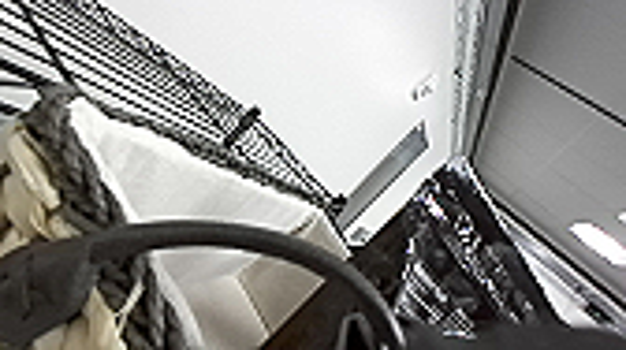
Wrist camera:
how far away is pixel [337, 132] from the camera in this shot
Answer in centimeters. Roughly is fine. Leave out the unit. 126
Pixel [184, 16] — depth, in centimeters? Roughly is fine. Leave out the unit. 63
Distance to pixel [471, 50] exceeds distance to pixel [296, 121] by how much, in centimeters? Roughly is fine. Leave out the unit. 35
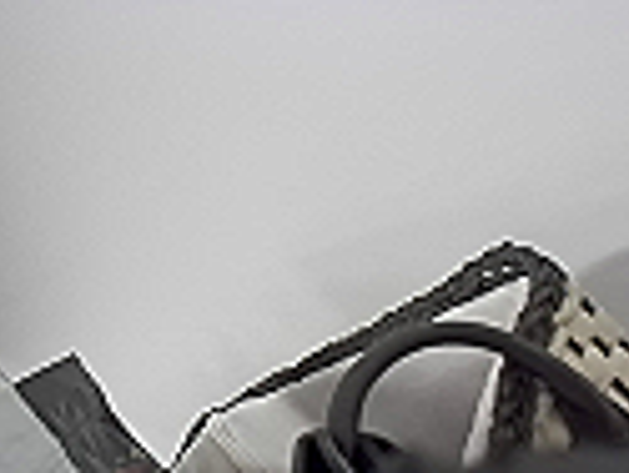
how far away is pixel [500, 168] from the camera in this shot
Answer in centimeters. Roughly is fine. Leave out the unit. 27
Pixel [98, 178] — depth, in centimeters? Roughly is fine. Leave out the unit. 48
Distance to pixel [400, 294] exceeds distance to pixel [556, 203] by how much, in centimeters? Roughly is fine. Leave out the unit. 8
